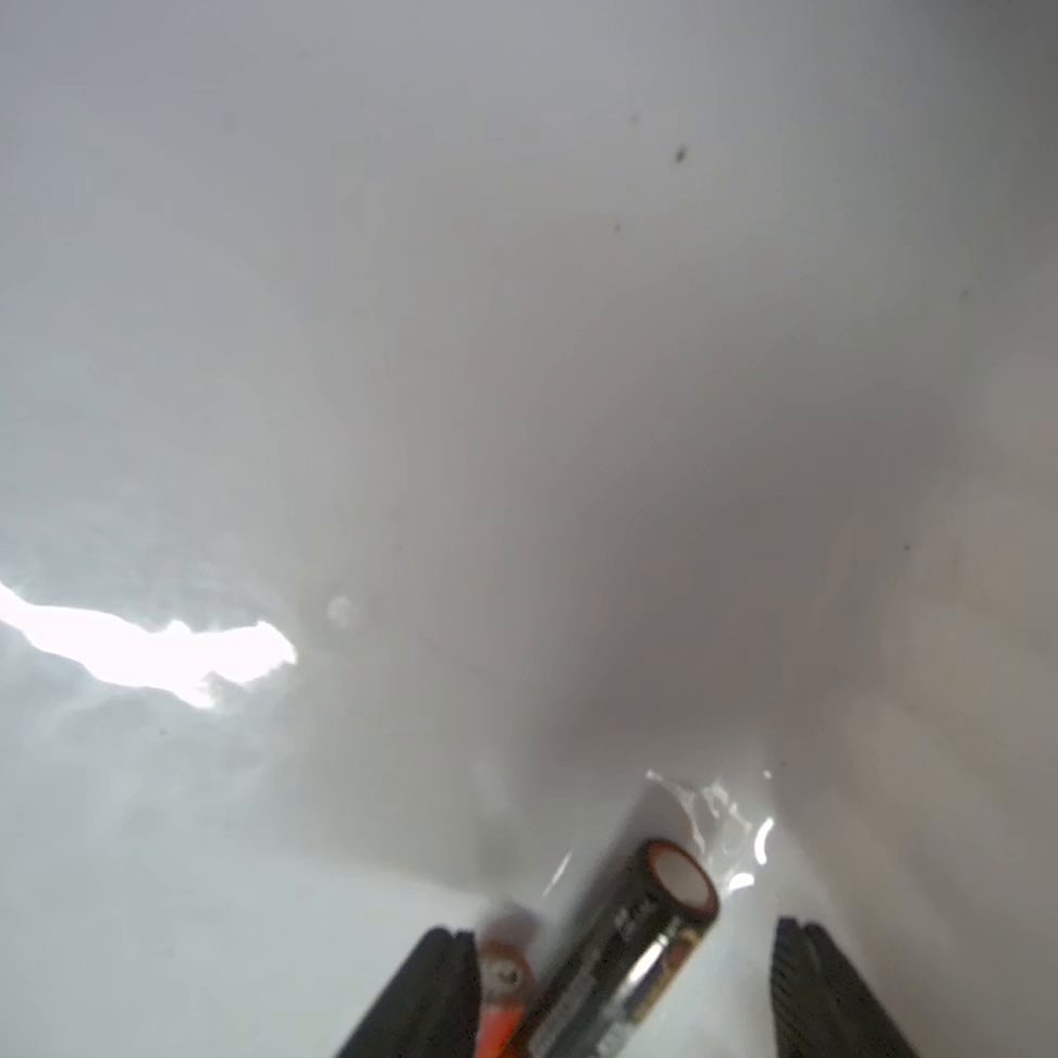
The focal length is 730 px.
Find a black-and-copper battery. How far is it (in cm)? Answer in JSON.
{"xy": [639, 934], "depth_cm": 10.5}
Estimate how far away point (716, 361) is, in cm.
8.6
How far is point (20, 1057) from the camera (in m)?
0.10
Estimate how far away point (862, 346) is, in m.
0.09
